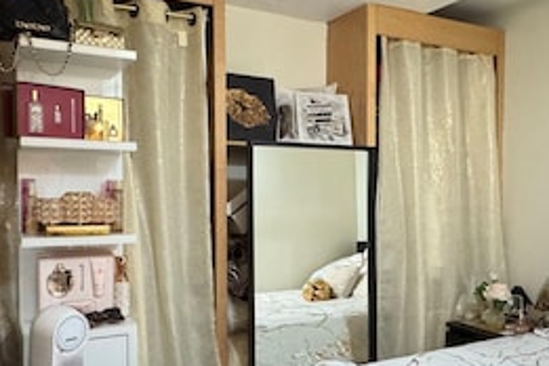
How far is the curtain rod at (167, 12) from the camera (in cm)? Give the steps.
Endpoints: (115, 12), (203, 13)
True span ≈ 40.9 cm
Span in pixels = √((203 − 115)² + (13 − 12)²) = 88 px
Focal length ≈ 510 px
Distance from the camera = focal length × true span ÷ span in pixels = 510 × 40.9 ÷ 88 = 237.0 cm
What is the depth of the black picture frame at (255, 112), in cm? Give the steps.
Endpoints: (251, 75), (251, 143)
True span ≈ 36.2 cm
Span in pixels = 143 − 75 = 68 px
Distance from the camera = focal length × true span ÷ span in pixels = 510 × 36.2 ÷ 68 = 271.5 cm
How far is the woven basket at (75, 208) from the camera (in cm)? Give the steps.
Endpoints: (29, 211), (121, 210)
True span ≈ 37.5 cm
Span in pixels = √((121 − 29)² + (211 − 210)²) = 92 px
Distance from the camera = focal length × true span ÷ span in pixels = 510 × 37.5 ÷ 92 = 207.9 cm
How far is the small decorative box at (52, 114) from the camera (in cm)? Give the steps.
Endpoints: (12, 110), (85, 110)
True span ≈ 27.7 cm
Span in pixels = 85 − 12 = 73 px
Distance from the camera = focal length × true span ÷ span in pixels = 510 × 27.7 ÷ 73 = 193.5 cm
